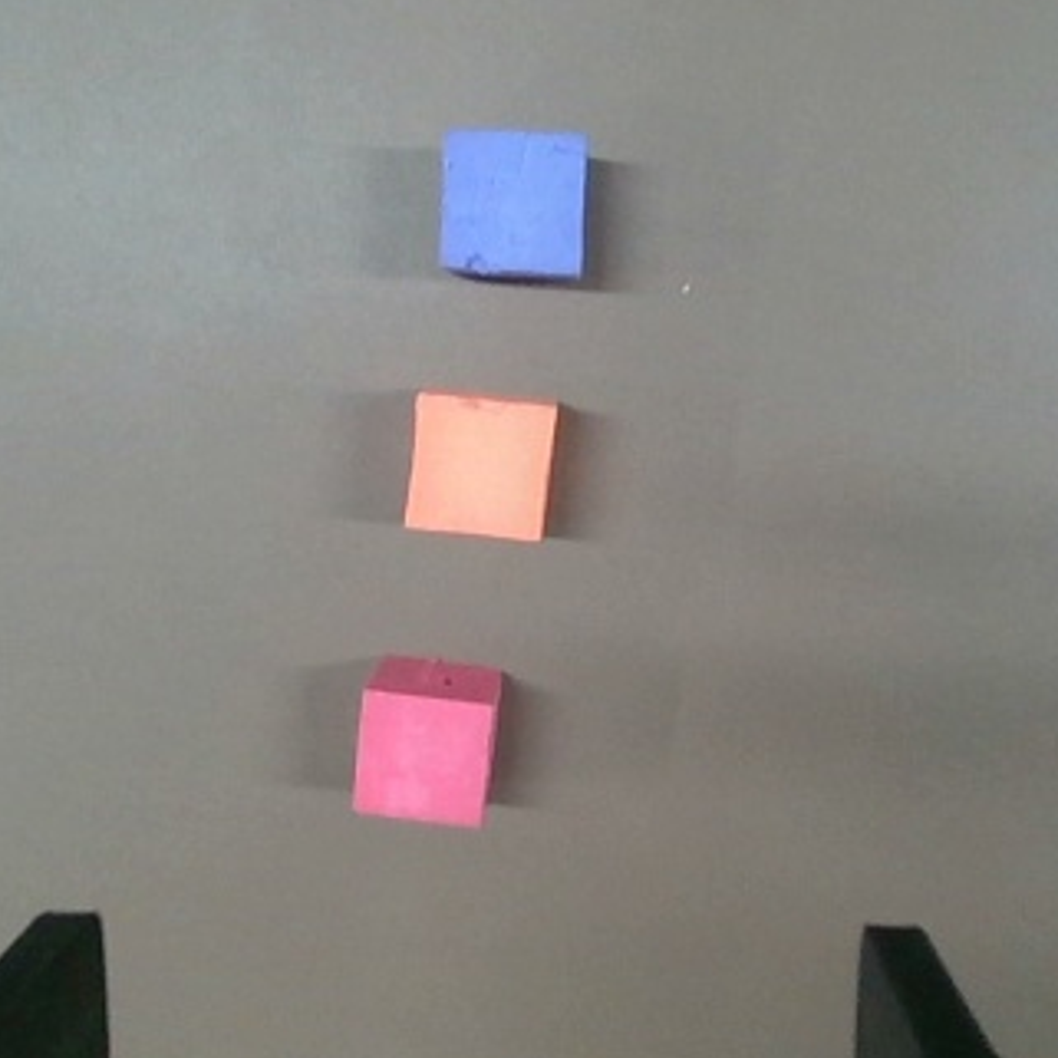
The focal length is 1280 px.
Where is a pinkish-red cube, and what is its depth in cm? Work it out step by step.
Position in the image: (426, 739)
Edge pixels: (416, 820), (436, 660)
Size in pixels = √((436 - 416)² + (820 - 660)²) = 161 px
True size ≈ 7.6 cm
Distance = focal length · true size / size in pixels = 1280 · 7.6 / 161 = 60.4 cm
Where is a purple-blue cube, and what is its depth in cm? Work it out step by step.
Position in the image: (512, 186)
Edge pixels: (509, 275), (517, 133)
Size in pixels = √((517 - 509)² + (275 - 133)²) = 142 px
True size ≈ 5.9 cm
Distance = focal length · true size / size in pixels = 1280 · 5.9 / 142 = 53.2 cm
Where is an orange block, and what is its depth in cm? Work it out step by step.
Position in the image: (482, 449)
Edge pixels: (414, 459), (548, 472)
Size in pixels = √((548 - 414)² + (472 - 459)²) = 135 px
True size ≈ 5.9 cm
Distance = focal length · true size / size in pixels = 1280 · 5.9 / 135 = 55.9 cm
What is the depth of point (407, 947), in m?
0.66
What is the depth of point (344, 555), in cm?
62.7
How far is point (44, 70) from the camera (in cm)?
59.4
